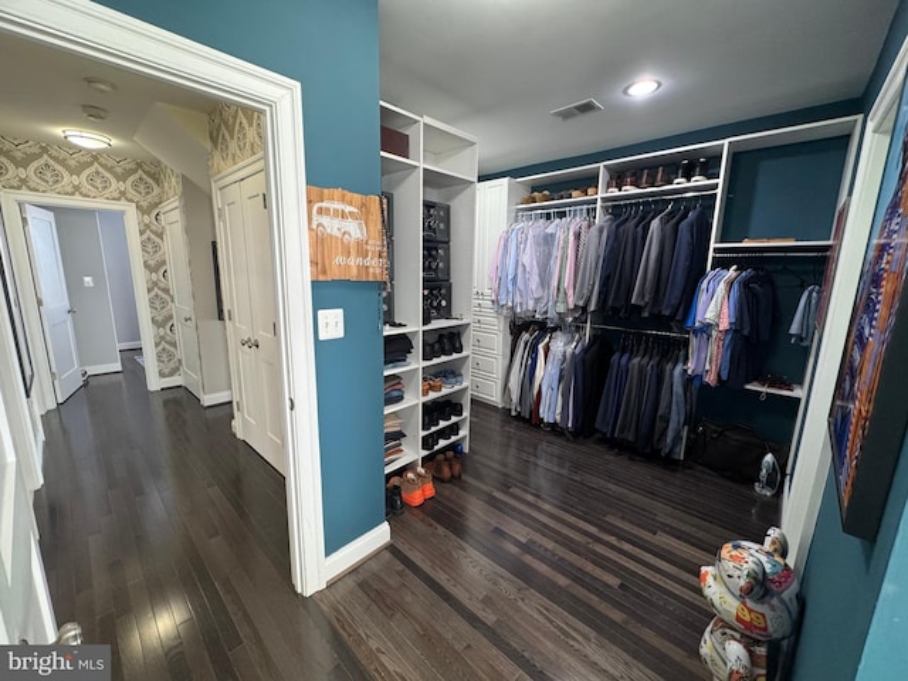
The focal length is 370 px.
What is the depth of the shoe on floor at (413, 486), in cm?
231.8
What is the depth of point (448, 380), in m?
2.826
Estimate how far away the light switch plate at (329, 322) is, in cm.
159.7
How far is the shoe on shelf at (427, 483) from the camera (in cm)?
238.5
